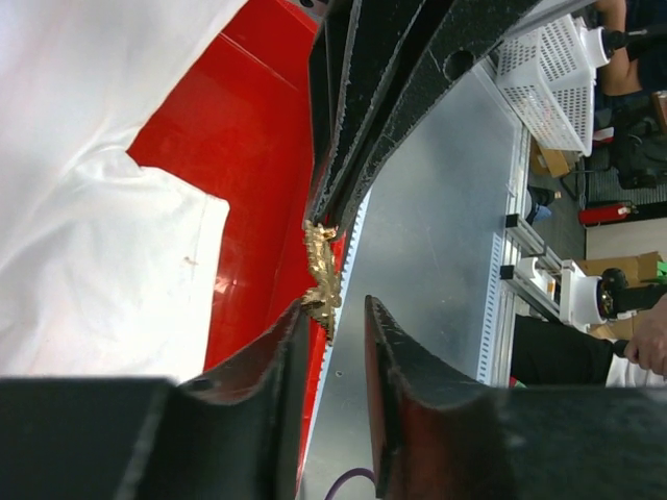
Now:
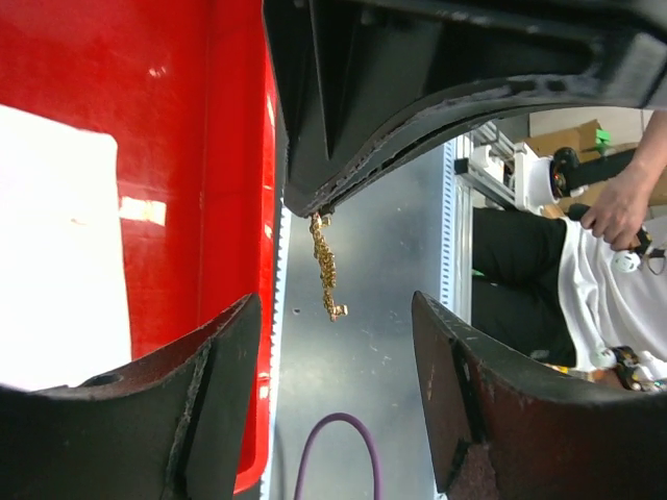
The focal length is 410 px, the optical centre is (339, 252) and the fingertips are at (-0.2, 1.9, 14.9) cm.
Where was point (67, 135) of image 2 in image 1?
[198, 197]
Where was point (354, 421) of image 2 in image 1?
[370, 475]
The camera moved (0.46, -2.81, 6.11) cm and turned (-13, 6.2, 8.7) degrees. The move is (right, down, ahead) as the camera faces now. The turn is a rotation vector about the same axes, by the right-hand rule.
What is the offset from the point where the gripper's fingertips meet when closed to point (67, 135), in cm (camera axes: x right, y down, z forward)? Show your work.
Match in image 1: (198, 197)
Lens distortion: small
Corrected for the turn = (198, 197) rotated by (13, -6.2, -8.7) degrees = (122, 121)
Parallax in x = 122 - 67 = 55 px
Pixels from centre = 122 - 339 = -217 px
Depth = (focal length · move right - pixels from centre · move ahead) / parallax = (410 · 0.46 - (-217) · 6.11) / 55 = (188.6 - (-1325.87)) / 55 = 1514.47 / 55 = 27.5 cm
Right of the camera ≈ -18.5 cm
Down from the camera ≈ -7.9 cm
Offset = (right, down, depth) - fingertips = (-18.5, -7.9, 27.5) - (-0.2, 1.9, 14.9) = (-18.3, -9.8, 12.6) cm
Would closing now pinch that exact spot? no
